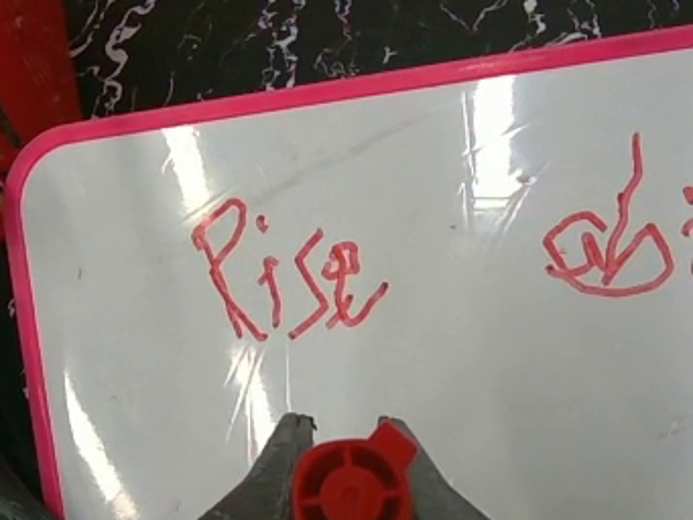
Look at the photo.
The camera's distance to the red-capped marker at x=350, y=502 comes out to 0.096 meters.
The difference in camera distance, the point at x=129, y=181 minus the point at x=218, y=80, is -0.326 meters.
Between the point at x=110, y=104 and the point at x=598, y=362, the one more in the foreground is the point at x=598, y=362.
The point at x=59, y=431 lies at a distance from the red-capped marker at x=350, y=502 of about 0.187 meters.
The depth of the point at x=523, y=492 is 0.227 meters.
